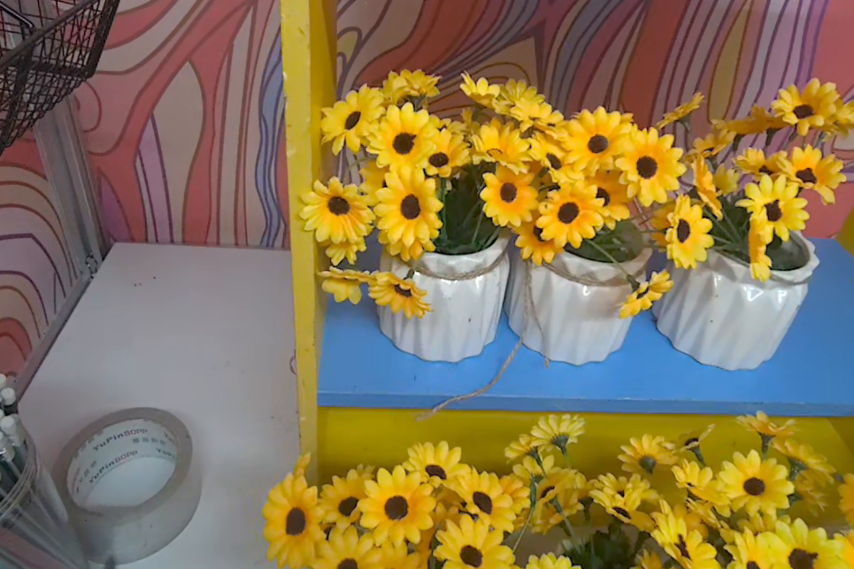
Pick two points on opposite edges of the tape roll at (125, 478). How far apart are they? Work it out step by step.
Physical span ≈ 10.7 cm
Opposite edges: (104, 417), (159, 549)
Apparent span = √((159 - 104)² + (549 - 417)²) = 143 px
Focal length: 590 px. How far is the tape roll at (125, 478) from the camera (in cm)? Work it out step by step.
Depth = focal length · physical span / apparent span = 590 · 10.7 / 143 = 44.1 cm
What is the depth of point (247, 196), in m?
0.723
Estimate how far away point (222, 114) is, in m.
0.668
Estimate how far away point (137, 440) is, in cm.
48.3
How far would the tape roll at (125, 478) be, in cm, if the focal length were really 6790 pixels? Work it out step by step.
Depth = focal length · physical span / apparent span = 6790 · 10.7 / 143 = 508.1 cm
